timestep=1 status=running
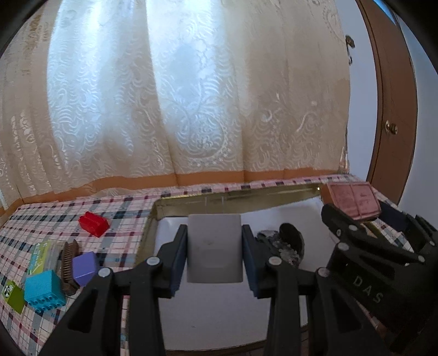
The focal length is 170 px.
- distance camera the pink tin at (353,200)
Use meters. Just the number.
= 0.12
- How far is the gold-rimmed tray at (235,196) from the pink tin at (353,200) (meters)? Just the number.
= 0.17
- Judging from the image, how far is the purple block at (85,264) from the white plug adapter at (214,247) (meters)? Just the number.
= 0.18
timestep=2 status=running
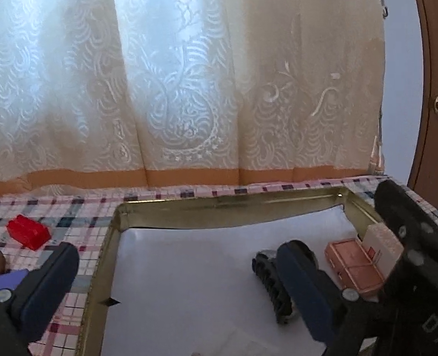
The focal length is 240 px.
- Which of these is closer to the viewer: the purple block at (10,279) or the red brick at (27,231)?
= purple block
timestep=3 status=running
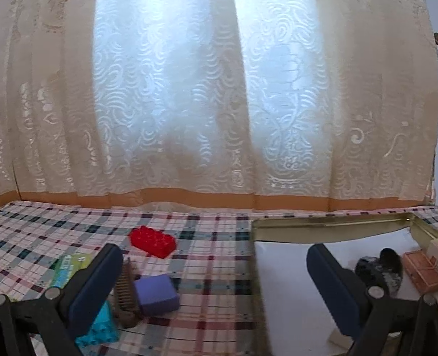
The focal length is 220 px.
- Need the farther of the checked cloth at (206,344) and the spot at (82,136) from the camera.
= spot at (82,136)
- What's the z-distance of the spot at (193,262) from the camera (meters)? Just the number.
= 0.27
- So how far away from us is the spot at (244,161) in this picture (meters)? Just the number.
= 0.37
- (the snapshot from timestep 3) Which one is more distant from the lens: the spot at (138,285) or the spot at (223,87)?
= spot at (223,87)
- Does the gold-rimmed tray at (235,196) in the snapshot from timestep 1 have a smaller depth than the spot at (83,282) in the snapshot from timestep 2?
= No
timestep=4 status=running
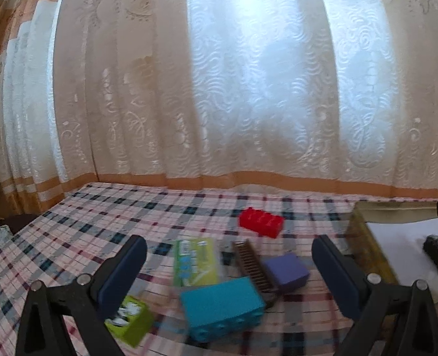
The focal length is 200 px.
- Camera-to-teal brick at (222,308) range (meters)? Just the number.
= 0.14
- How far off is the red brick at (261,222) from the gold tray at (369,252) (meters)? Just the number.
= 0.16
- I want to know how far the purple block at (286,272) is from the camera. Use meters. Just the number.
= 0.18
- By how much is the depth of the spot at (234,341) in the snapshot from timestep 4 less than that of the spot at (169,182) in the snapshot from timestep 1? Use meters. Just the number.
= 0.22
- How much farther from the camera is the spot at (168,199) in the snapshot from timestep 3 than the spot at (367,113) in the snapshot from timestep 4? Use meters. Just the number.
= 0.14
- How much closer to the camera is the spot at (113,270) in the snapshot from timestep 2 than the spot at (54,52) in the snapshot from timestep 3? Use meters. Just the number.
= 0.11
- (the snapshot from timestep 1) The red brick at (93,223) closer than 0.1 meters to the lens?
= No
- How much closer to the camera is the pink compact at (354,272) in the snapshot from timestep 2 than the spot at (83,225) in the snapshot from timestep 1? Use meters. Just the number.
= 0.04
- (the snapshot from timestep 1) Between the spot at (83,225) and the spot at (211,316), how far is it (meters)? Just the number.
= 0.26
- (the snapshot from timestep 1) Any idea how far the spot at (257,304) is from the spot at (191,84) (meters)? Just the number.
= 0.33
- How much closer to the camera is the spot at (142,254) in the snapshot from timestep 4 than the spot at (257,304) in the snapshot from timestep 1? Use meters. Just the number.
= 0.04
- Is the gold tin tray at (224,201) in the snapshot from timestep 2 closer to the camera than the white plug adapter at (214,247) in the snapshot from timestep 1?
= No
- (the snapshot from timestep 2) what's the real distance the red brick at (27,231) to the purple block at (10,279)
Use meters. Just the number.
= 0.08
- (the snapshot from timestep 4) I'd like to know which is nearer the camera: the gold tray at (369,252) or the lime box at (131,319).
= lime box
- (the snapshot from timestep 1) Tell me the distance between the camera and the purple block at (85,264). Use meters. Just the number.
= 0.15
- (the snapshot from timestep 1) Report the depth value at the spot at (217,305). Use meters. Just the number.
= 0.13
